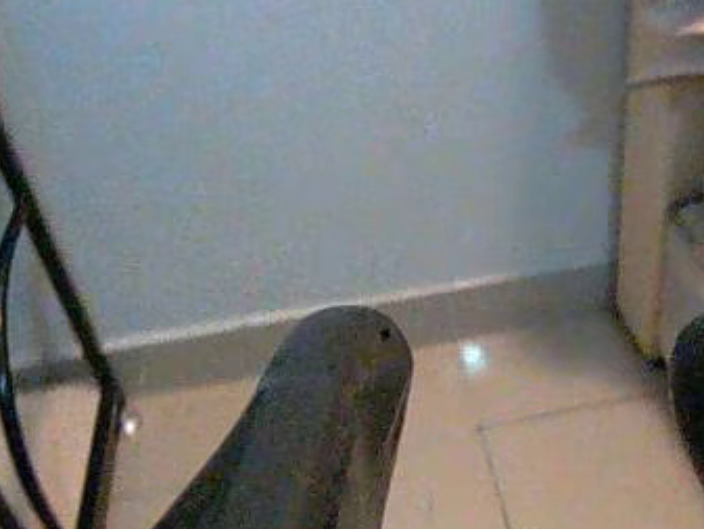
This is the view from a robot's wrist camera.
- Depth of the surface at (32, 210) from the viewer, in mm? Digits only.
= 922
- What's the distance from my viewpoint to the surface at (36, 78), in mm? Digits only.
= 918
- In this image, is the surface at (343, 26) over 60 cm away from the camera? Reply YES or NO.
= YES.
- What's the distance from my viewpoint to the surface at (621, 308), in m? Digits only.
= 1.096
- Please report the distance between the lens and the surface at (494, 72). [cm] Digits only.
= 94.1
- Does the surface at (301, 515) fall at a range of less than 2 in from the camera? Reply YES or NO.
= NO.
